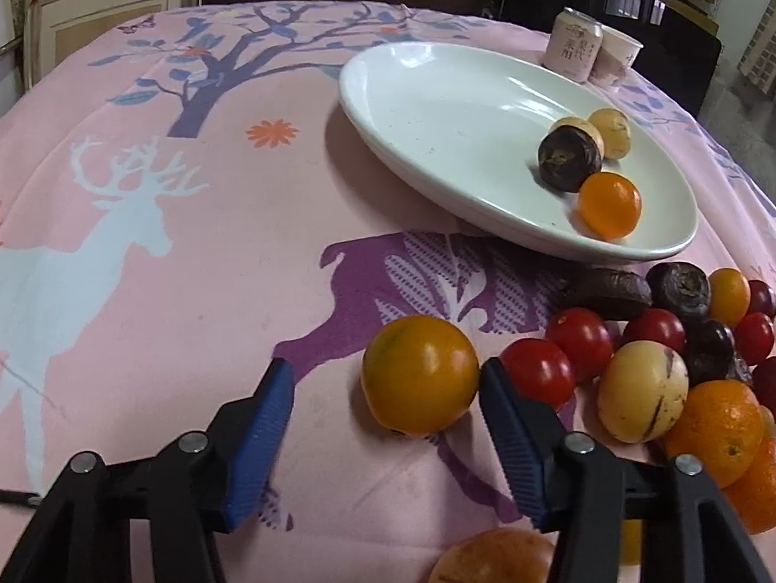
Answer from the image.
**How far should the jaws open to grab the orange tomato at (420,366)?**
1.4 inches

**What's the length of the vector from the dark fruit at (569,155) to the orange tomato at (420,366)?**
6.7 inches

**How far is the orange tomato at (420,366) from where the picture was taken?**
4.2 inches

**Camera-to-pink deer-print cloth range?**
7.0 inches

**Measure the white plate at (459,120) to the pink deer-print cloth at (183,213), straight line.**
7.6 inches

